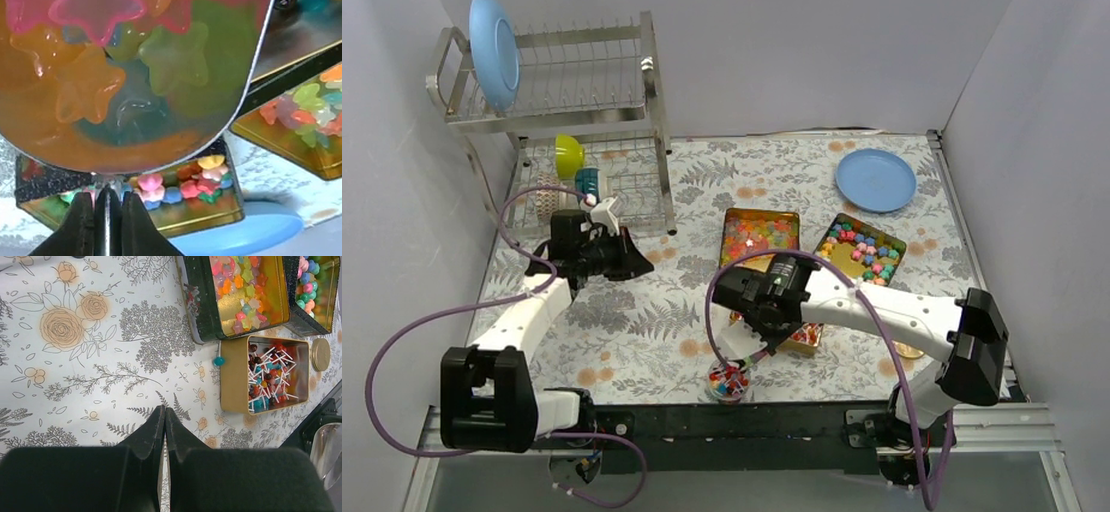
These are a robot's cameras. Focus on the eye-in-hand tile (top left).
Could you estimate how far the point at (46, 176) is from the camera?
Approximately 33.2 cm.
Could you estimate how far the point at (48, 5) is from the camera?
Approximately 9.5 cm.
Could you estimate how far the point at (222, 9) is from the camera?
Approximately 10.1 cm.
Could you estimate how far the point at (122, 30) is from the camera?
Approximately 10.1 cm.
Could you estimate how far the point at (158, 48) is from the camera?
Approximately 10.5 cm.
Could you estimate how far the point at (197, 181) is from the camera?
Approximately 45.5 cm.
